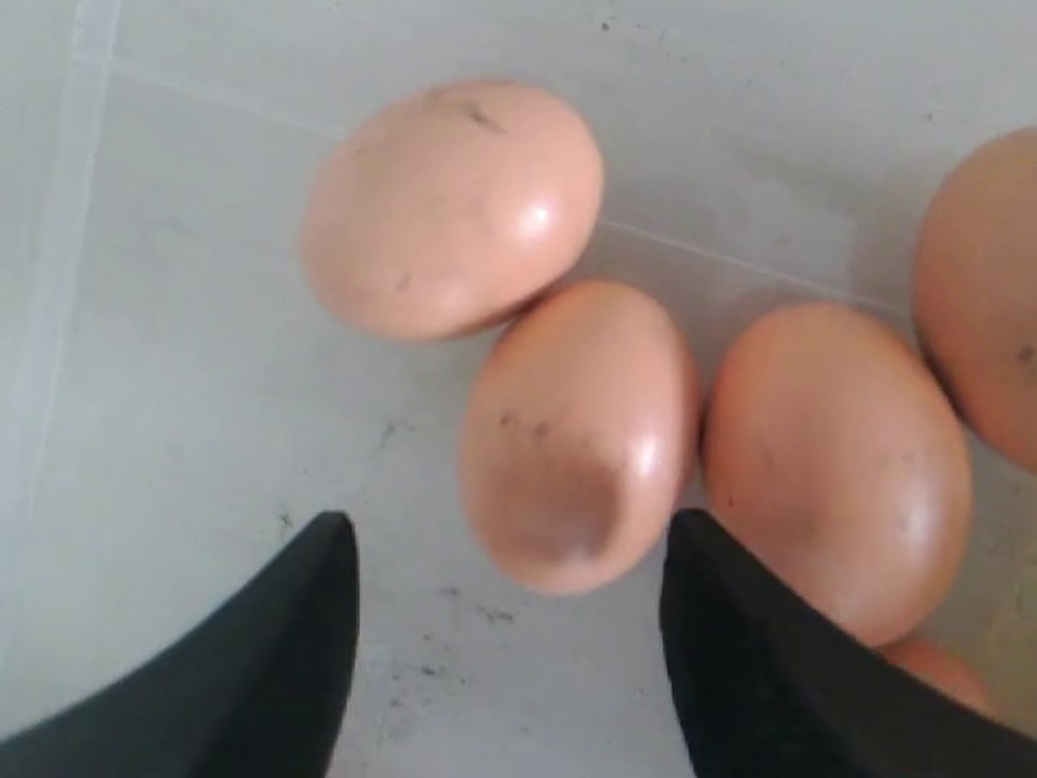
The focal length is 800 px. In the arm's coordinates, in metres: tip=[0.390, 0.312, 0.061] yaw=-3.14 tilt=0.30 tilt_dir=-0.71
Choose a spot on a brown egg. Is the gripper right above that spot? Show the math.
Brown egg: pixel (580, 425)
Spot straight below the gripper: (533, 528)
Gap right in the picture ≈ 0.007 m
Gap up in the picture ≈ 0.018 m
Picture right, in the arm's axes = (cos(yaw), sin(yaw)) = (cos(-3.14), sin(-3.14)) = (-1.000, -0.002)
Picture up, in the arm's axes = (-sin(yaw), cos(yaw)) = (0.002, -1.000)
Move = gap right × picture right + gap up × picture up = 0.007 × (-1.000, -0.002) + 0.018 × (0.002, -1.000) = (-0.007, -0.018) m
Goal = tip + move = (0.390, 0.312) + (-0.007, -0.018) = (0.383, 0.294) m
Length of the move = √((-0.007)² + (-0.018)²) = 0.019 m
Lined up (within 0.02 m)? 0.019 < 0.02, so yes
